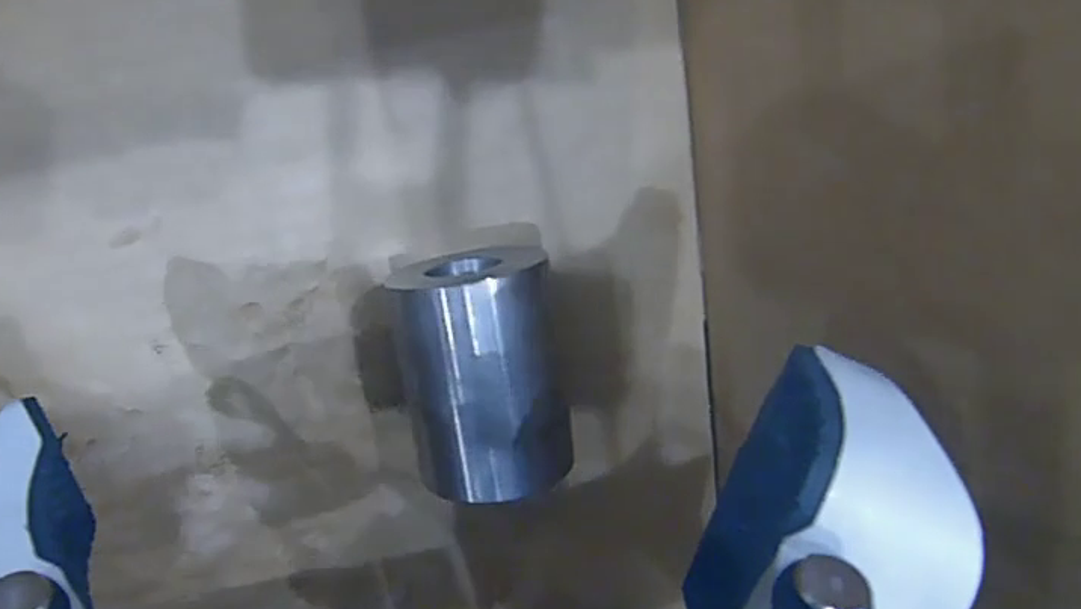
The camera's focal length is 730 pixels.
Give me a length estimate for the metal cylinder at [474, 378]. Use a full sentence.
Measured end to end, the metal cylinder at [474, 378] is approximately 5.9 centimeters.
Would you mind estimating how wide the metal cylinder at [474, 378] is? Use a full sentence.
The metal cylinder at [474, 378] is roughly 3.4 centimeters across.
